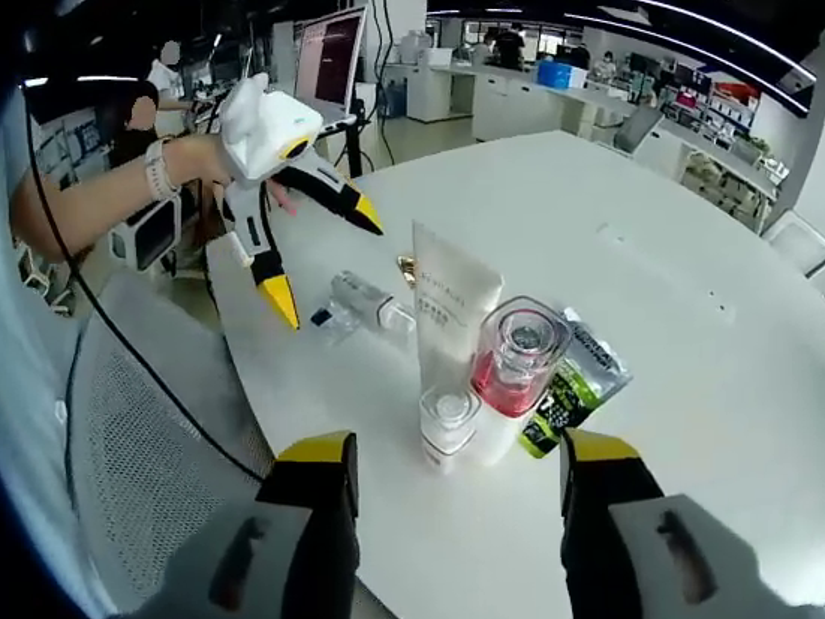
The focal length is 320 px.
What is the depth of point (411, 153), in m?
2.620
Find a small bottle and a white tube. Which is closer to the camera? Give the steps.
Small bottle: at (372, 305), depth ≈ 33.1 cm
White tube: at (455, 290), depth ≈ 15.6 cm
Comparison: 15.6 < 33.1
Closer: white tube
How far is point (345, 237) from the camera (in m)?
0.463
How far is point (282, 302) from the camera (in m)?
0.215
